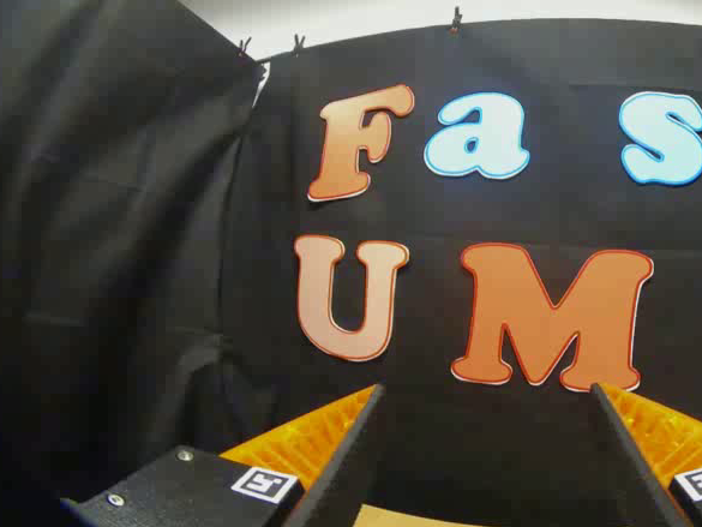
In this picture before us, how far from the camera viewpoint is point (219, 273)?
41.10 inches

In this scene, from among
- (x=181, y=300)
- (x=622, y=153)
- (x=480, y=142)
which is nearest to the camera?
(x=622, y=153)

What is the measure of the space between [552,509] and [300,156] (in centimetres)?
113.5

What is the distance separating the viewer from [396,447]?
79.0 centimetres

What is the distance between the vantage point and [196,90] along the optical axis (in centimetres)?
99.3

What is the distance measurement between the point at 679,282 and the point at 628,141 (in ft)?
1.104

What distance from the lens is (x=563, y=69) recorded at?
2.184 feet

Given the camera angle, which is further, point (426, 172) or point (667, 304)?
point (426, 172)

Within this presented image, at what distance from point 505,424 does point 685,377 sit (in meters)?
0.360

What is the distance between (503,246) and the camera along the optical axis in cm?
69.5

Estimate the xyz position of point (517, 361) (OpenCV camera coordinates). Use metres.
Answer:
(0.294, 0.217, 0.663)

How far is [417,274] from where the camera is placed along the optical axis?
79.2 cm

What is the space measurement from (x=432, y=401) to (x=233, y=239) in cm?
69.7

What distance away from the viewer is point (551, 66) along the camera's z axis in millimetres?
681

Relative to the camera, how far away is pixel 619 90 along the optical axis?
23.34 inches

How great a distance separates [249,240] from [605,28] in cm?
109.9

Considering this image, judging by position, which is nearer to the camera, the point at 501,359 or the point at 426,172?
the point at 501,359

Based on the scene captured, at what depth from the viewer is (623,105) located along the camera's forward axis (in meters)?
0.588

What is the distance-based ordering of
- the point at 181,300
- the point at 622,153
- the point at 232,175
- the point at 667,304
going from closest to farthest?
the point at 667,304
the point at 622,153
the point at 181,300
the point at 232,175

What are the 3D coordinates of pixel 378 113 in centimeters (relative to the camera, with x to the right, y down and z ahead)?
(4.9, -42.0, 91.2)

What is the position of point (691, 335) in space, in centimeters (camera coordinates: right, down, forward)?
(57.7, 17.2, 49.2)

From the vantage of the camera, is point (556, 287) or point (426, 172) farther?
point (426, 172)

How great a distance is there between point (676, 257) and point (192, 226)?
1117 millimetres
